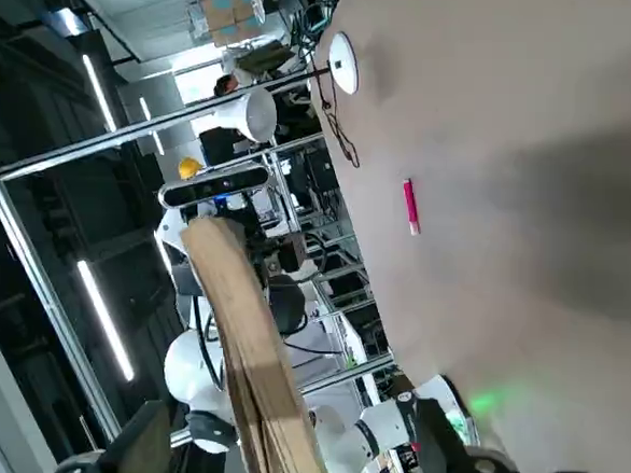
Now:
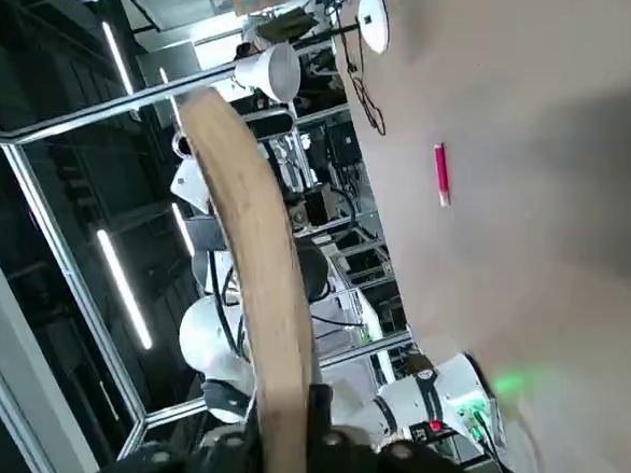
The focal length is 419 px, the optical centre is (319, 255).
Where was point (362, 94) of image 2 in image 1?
[336, 129]
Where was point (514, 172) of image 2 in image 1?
[472, 208]
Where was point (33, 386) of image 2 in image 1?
[10, 424]
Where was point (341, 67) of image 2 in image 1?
[316, 103]
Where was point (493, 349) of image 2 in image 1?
[467, 370]
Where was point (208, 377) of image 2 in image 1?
[192, 409]
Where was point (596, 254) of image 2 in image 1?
[544, 283]
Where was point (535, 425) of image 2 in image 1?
[508, 442]
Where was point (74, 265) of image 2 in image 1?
[55, 298]
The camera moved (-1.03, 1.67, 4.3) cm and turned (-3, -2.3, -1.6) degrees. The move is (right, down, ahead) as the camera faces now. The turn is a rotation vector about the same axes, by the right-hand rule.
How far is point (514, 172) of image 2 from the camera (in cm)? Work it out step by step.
In image 1: (472, 208)
Lens distortion: small
Without the rotation = (472, 208) rotated by (3, 2.3, 1.6) degrees = (494, 189)
Parallax in x = 494 - 514 = -20 px
Pixels from centre = 494 - 319 = 175 px
Depth = (focal length × move right - pixels from centre × move ahead) / parallax = (419 × (-1.03) - 175 × 4.3) / (-20) = (-431.57 - 752.5) / (-20) = -1184.07 / (-20) = 59.2 cm
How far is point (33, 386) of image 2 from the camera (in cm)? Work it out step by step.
In image 1: (10, 424)
Lens distortion: small
Without the rotation = (10, 424) rotated by (3, 2.3, 1.6) degrees = (37, 387)
Parallax in x = 37 - 33 = 4 px, too small to triangulate
Estimated depth ≈ 243.6 cm
